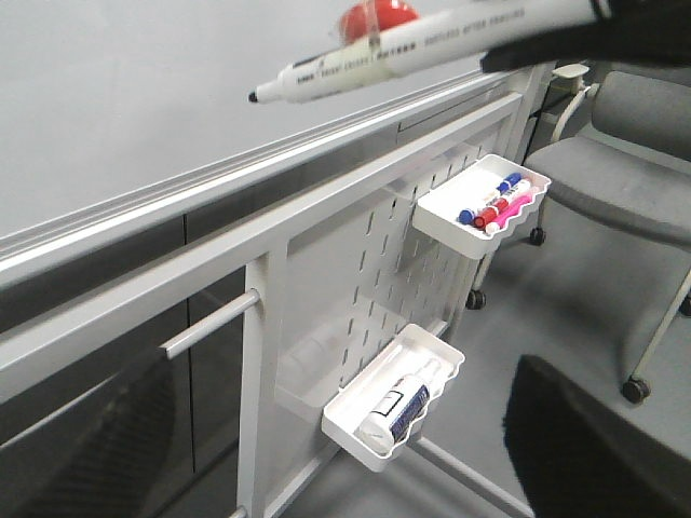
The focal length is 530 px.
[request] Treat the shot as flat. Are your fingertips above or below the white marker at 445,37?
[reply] below
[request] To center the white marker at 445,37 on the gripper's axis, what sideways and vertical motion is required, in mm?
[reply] 29 millimeters to the right, 72 millimeters up
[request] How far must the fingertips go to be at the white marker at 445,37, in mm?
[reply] 100 millimeters
